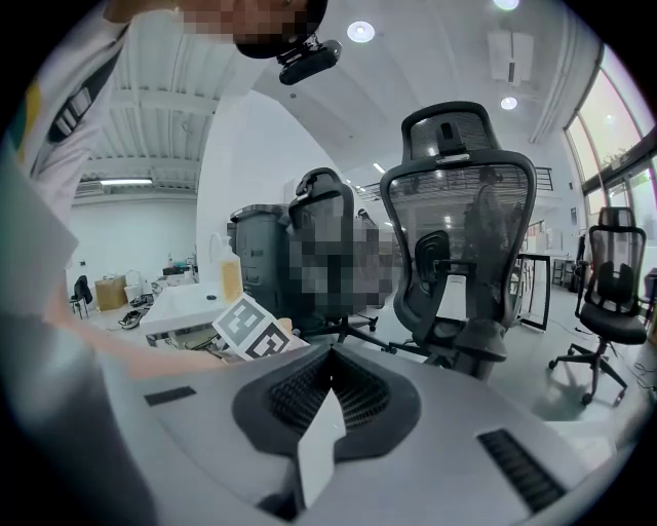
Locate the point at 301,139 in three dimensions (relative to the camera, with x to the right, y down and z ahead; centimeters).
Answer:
(-55.1, -247.0, 249.3)

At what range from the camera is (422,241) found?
1.712ft

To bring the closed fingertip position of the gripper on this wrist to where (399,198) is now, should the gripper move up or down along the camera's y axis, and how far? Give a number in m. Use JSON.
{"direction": "up", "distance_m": 0.292}

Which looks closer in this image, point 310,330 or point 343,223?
point 343,223

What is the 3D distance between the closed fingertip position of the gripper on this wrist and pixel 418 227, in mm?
550

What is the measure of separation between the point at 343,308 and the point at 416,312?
0.379 m

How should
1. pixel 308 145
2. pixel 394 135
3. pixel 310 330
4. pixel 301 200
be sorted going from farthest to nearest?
pixel 394 135 > pixel 308 145 > pixel 310 330 > pixel 301 200

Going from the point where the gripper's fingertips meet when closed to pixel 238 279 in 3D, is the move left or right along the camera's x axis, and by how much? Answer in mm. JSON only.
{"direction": "left", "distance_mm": 393}

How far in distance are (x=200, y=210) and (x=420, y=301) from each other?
1715mm

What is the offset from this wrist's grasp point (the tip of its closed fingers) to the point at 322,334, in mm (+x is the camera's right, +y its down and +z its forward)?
(-46, 462, 1022)

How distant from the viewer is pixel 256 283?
1025mm

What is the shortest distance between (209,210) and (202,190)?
19.9 centimetres

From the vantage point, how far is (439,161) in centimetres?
33.0

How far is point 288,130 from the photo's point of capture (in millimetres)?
2255

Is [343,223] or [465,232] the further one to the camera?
[343,223]

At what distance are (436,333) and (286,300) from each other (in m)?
0.933

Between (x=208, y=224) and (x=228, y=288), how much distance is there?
0.957m

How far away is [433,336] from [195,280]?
181.9cm

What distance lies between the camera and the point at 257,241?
1003mm

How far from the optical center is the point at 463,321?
407 mm

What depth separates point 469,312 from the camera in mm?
396

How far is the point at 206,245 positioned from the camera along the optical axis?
1.139m

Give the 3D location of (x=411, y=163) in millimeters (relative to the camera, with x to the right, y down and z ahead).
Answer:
(256, -324, 405)

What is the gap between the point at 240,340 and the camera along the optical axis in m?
0.164

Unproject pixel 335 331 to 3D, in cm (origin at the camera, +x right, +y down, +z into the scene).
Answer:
(4.0, 47.5, 109.6)

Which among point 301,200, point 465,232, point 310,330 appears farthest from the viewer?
point 310,330

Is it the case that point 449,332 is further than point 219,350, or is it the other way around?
point 449,332
